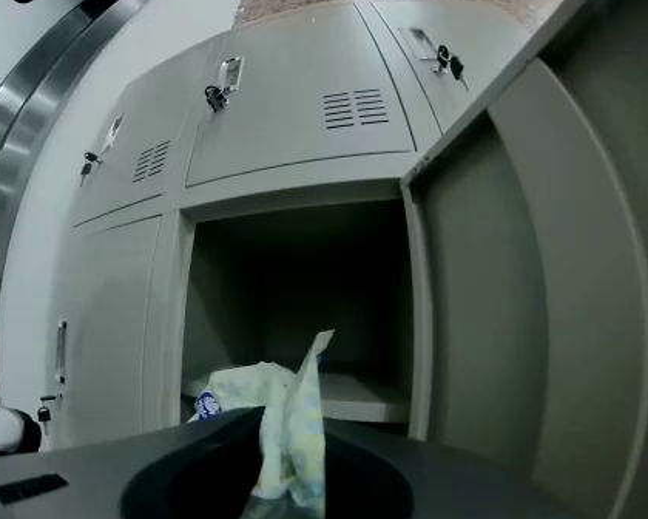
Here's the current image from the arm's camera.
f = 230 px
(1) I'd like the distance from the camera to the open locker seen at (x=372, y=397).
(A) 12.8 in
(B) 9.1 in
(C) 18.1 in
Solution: B
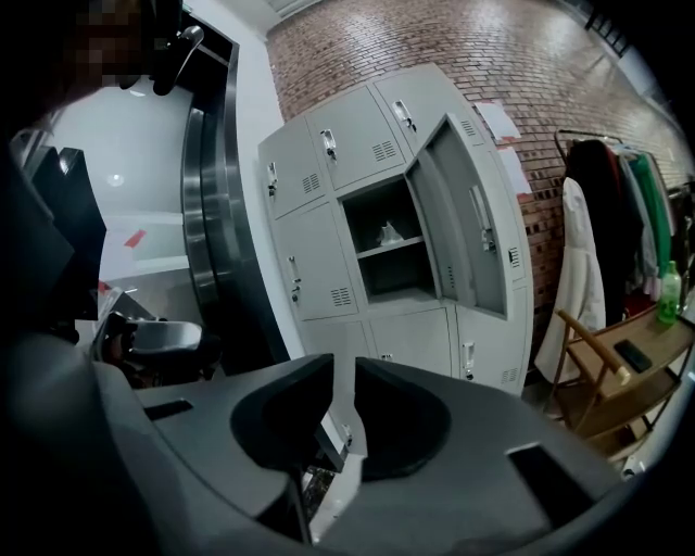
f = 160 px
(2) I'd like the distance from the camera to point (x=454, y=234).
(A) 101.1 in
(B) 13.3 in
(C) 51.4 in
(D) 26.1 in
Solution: B
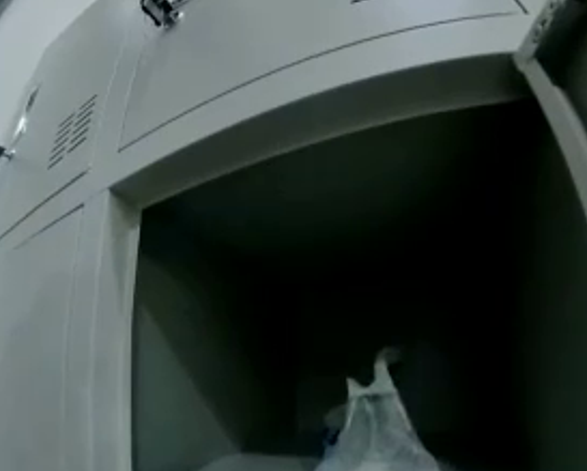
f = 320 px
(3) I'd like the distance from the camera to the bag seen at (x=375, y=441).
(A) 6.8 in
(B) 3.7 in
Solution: A
